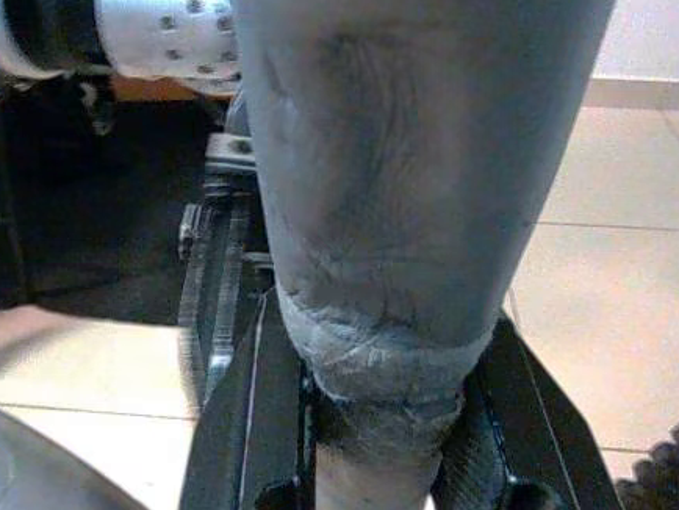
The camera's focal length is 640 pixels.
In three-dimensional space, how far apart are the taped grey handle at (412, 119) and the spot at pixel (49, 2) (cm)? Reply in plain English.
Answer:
The distance separating the taped grey handle at (412, 119) and the spot at pixel (49, 2) is roughly 22.0 cm.
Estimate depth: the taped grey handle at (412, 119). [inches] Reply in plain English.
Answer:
The z-distance from the camera to the taped grey handle at (412, 119) is 2.7 in.
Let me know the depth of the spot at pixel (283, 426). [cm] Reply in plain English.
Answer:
The z-distance from the camera to the spot at pixel (283, 426) is 7.0 cm.
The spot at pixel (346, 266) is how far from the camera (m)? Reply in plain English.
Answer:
The estimated depth of the spot at pixel (346, 266) from the camera is 0.061 m.
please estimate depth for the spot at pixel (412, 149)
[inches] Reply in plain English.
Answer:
Measured from the camera, the spot at pixel (412, 149) is 2.7 in away.
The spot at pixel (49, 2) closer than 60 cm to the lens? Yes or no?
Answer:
yes
